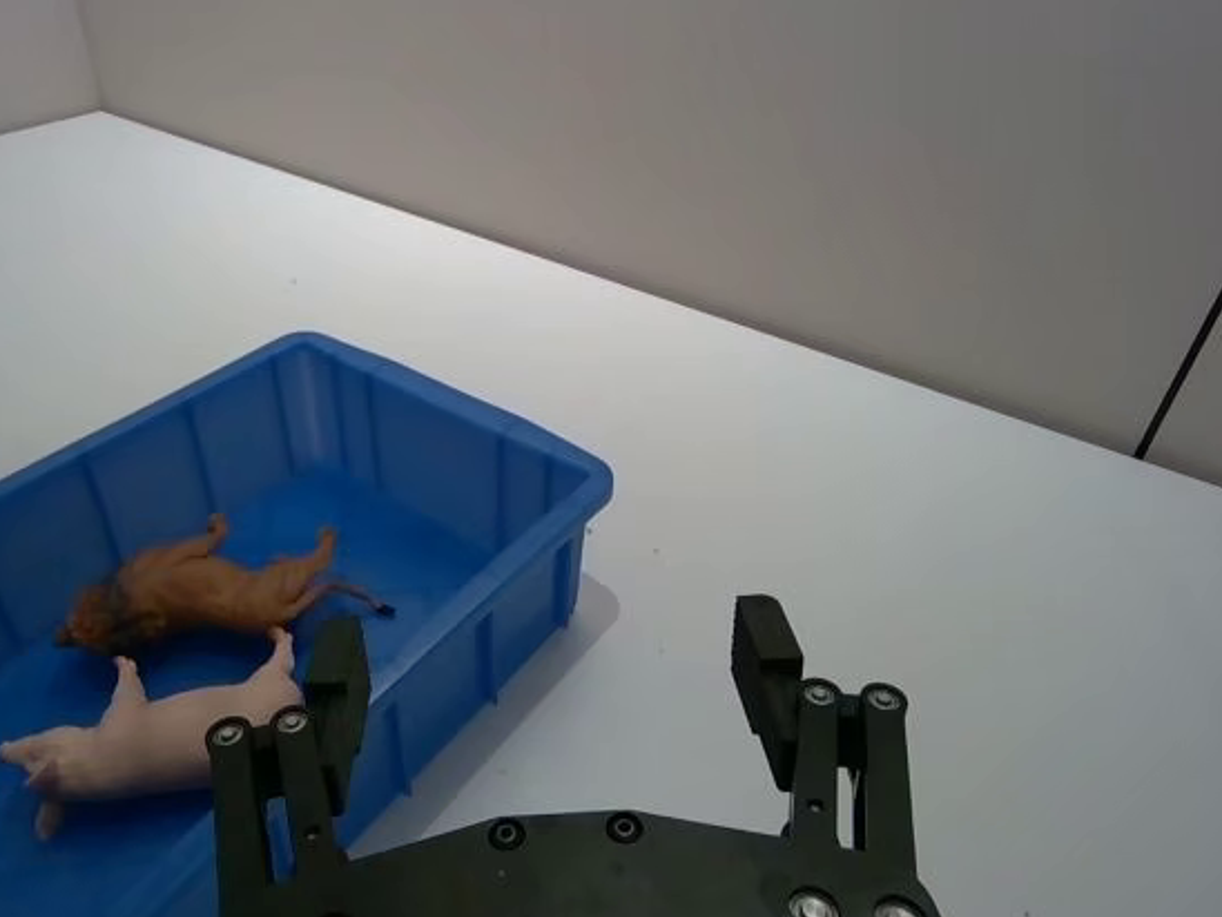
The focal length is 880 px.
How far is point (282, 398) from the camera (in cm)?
41.0
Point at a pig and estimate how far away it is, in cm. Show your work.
Pixel: (148, 737)
Edges: (131, 659), (172, 791)
Span in pixels = √((172 - 131)² + (791 - 659)²) = 138 px
Actual span ≈ 4.7 cm
Depth = focal length × actual span / span in pixels = 880 × 4.7 / 138 = 30.0 cm
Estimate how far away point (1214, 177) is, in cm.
39.9
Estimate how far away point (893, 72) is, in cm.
46.1
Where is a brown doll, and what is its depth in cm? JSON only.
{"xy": [206, 590], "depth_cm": 33.1}
